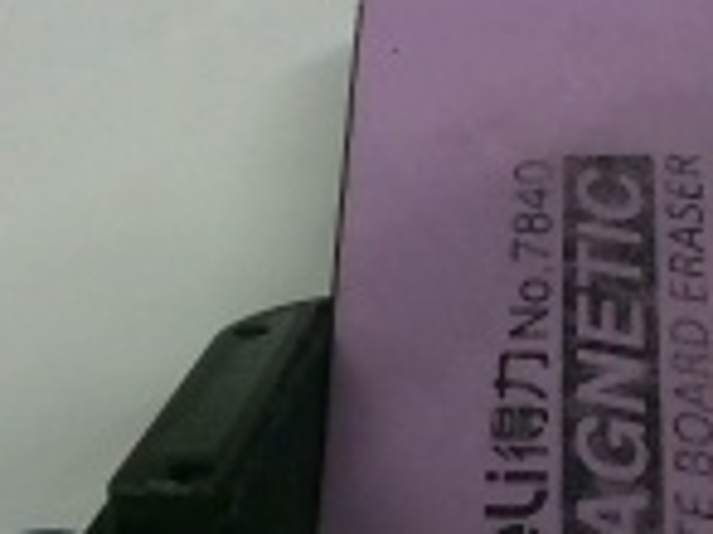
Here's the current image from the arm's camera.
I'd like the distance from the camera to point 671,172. About 8.9 cm
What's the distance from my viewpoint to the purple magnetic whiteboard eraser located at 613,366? About 8.3 cm
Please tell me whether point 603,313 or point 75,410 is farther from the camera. Point 75,410
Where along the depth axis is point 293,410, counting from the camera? About 8.0 cm
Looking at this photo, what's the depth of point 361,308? About 8.9 cm
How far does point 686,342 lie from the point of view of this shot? About 8.2 cm
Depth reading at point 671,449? About 7.9 cm
